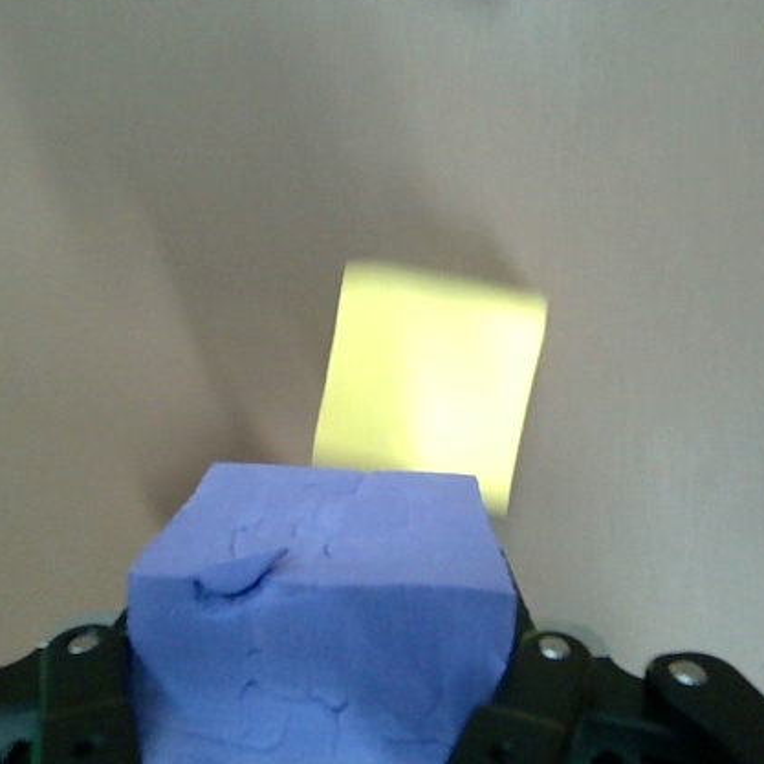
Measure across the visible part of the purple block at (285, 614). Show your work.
Real span ≈ 6.0 cm
Edges: (129, 614), (513, 614)
Span in pixels = 513 − 129 = 384 px
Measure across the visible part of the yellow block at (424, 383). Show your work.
Real span ≈ 6.2 cm
Edges: (331, 364), (526, 405)
Span in pixels = √((526 − 331)² + (405 − 364)²) = 199 px
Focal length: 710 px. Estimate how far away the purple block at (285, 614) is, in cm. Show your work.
Distance from the camera = focal length × real span / span in pixels = 710 × 6.0 / 384 = 11.1 cm
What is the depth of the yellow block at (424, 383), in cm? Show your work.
Distance from the camera = focal length × real span / span in pixels = 710 × 6.2 / 199 = 22.1 cm
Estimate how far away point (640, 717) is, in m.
0.104
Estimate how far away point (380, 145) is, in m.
0.274
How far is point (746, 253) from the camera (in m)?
0.260
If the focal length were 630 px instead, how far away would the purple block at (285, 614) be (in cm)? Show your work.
Distance from the camera = focal length × real span / span in pixels = 630 × 6.0 / 384 = 9.8 cm
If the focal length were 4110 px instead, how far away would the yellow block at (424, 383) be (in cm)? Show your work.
Distance from the camera = focal length × real span / span in pixels = 4110 × 6.2 / 199 = 128.1 cm
